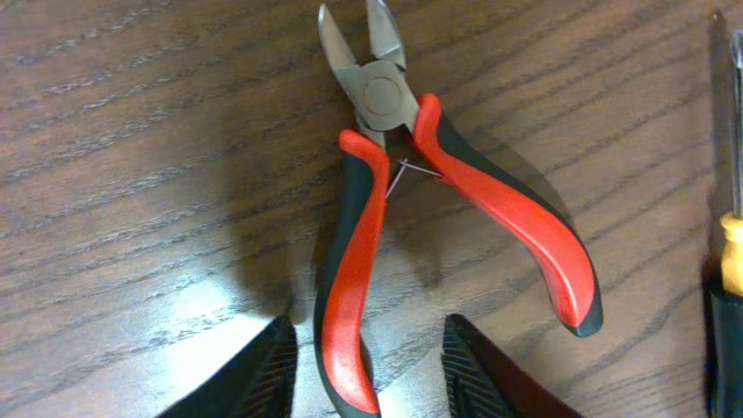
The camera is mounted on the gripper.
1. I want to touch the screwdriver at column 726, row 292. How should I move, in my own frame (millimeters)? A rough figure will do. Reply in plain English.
My fingers reach the screwdriver at column 726, row 292 once I move 109 millimetres to the right, 0 millimetres up and 22 millimetres forward.
